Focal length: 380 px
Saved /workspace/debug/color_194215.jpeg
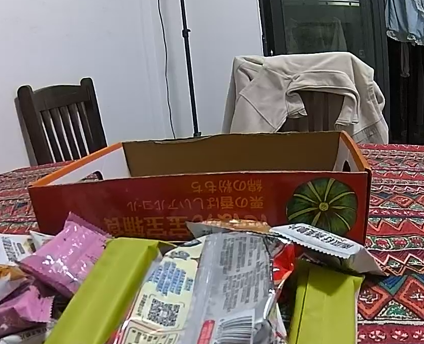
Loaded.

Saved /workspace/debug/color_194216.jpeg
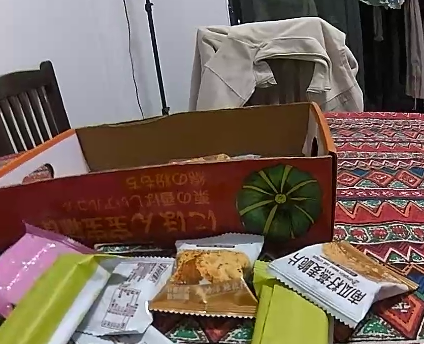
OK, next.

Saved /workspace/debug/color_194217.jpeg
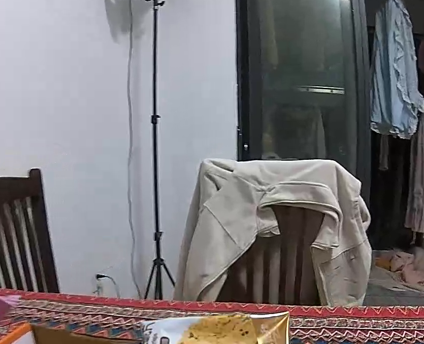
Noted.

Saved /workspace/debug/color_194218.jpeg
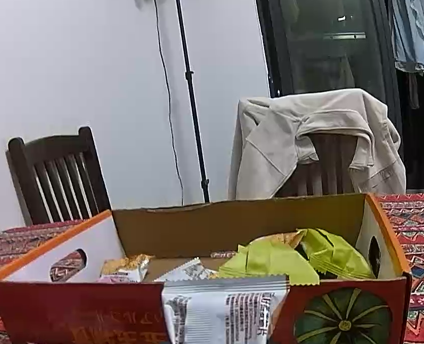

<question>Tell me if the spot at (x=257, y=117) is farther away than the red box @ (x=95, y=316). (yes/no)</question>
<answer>Yes</answer>
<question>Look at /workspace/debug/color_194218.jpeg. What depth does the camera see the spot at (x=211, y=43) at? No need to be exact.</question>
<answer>189 cm.</answer>
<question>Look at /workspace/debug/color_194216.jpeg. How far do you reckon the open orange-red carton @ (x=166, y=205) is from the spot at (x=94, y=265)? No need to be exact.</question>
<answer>It comes to 8 cm.</answer>
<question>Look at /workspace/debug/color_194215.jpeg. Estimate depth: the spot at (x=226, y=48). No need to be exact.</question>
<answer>195 cm from the camera.</answer>
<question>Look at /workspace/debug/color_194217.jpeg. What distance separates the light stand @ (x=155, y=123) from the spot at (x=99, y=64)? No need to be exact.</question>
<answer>It's about 39 cm.</answer>
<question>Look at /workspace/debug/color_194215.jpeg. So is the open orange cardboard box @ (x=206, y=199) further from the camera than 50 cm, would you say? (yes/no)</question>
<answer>No</answer>
